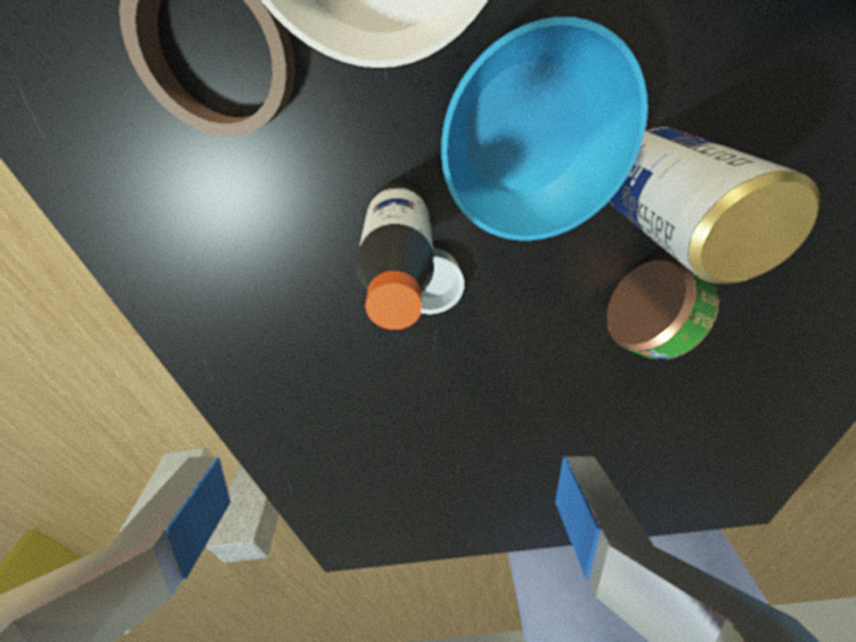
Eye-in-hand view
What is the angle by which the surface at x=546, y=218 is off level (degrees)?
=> 70°
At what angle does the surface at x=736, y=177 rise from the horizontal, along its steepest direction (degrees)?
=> 90°
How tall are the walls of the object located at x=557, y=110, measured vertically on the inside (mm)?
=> 41 millimetres
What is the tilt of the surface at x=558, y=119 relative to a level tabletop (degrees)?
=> 0°
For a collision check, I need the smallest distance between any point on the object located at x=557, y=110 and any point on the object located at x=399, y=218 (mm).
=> 24 millimetres
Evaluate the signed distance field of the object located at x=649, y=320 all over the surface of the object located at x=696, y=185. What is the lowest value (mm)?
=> 36 millimetres
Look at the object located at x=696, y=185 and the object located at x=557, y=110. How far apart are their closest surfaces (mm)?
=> 8 millimetres
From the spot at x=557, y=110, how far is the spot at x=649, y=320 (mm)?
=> 183 millimetres
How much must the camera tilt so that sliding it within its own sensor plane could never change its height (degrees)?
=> 37°
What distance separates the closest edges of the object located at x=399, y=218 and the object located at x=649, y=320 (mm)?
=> 194 millimetres
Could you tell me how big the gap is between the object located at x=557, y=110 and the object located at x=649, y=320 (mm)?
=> 94 millimetres
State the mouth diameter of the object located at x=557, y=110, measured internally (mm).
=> 125 millimetres
